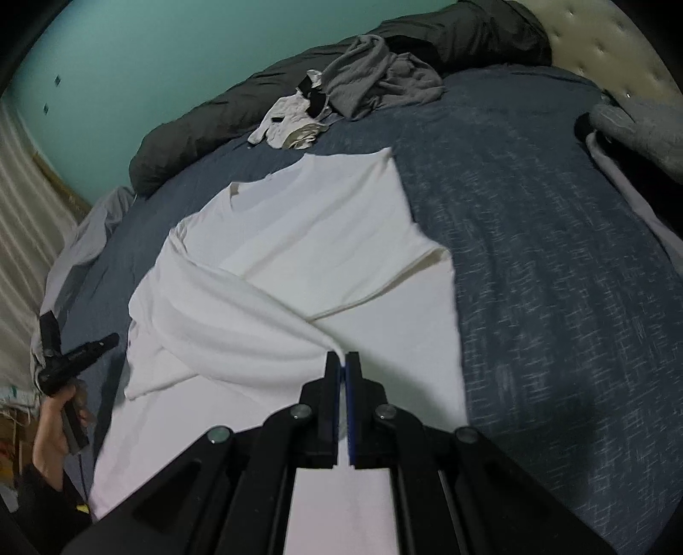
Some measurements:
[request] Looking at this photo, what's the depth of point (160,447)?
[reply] Roughly 19.8 centimetres.
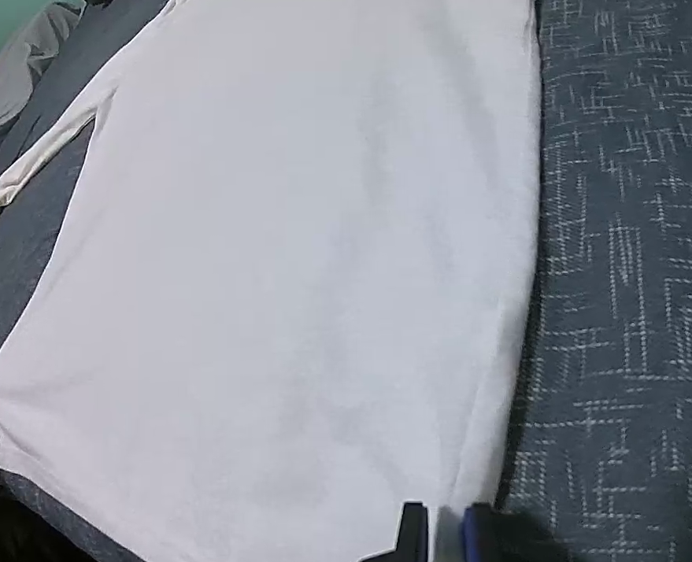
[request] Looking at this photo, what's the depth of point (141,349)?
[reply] Roughly 25.2 centimetres.
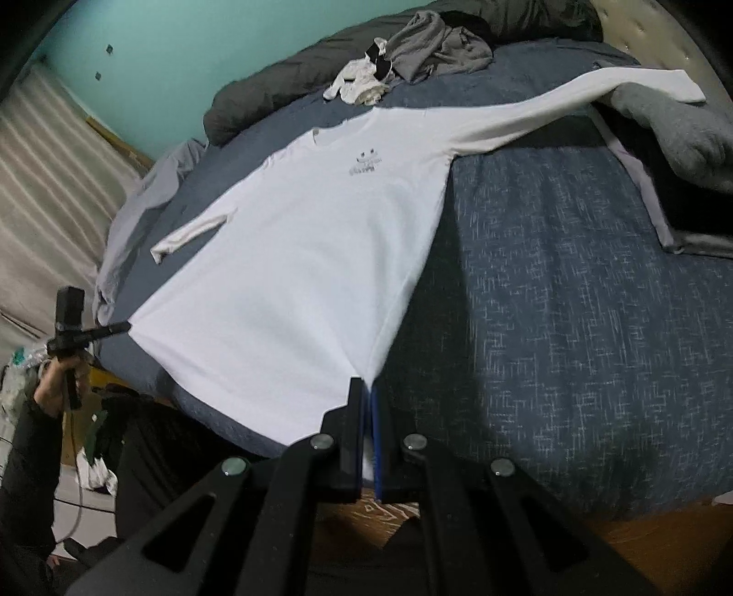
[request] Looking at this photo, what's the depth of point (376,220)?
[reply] Roughly 32.8 centimetres.
